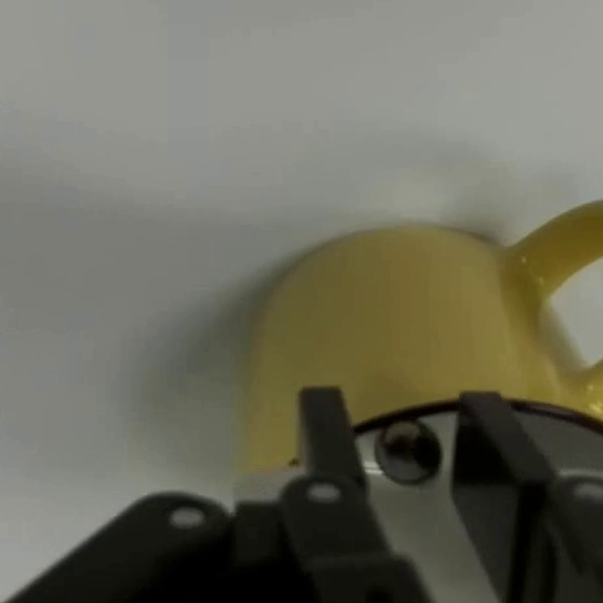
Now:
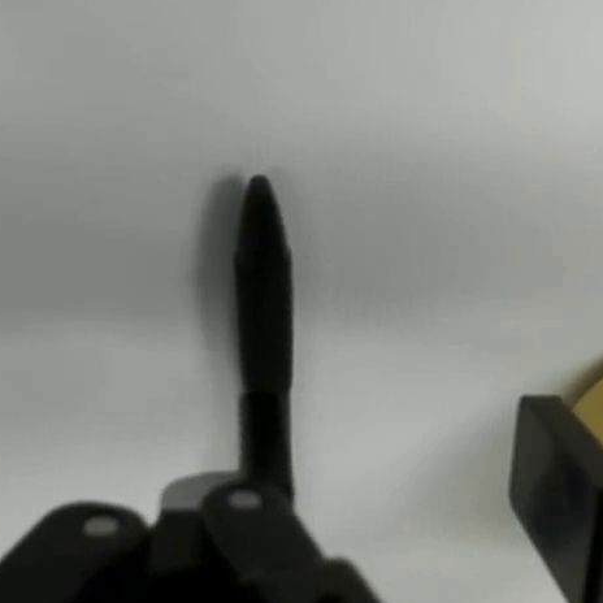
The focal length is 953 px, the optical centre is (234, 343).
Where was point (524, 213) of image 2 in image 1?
[172, 57]
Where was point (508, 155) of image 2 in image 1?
out of view
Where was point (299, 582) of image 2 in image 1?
on the gripper
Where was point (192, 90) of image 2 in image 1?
out of view
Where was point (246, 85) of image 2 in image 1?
out of view
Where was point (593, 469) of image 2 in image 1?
on the gripper
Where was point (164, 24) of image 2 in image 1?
out of view
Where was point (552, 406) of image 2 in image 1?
on the gripper
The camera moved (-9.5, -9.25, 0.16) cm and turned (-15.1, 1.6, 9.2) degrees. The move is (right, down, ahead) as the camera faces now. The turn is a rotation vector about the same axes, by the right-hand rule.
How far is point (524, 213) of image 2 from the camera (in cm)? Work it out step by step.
In image 1: (172, 57)
Lens distortion: small
With the camera's turn undone = (172, 57) rotated by (15.1, -1.6, -9.2) degrees = (63, -230)
Shift in x = 63 - 524 = -461 px
Pixels from centre = 63 - 234 = -171 px
Depth = (focal length * move right - pixels from centre * move ahead) / shift = (953 * (-9.5) - (-171) * 0.16) / (-461) = (-9053.5 - (-27.36)) / (-461) = -9026.14 / (-461) = 19.6 cm
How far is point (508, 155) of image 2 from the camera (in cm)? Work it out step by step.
In image 1: out of view, so can't triangulate
Depth ~ 18.3 cm
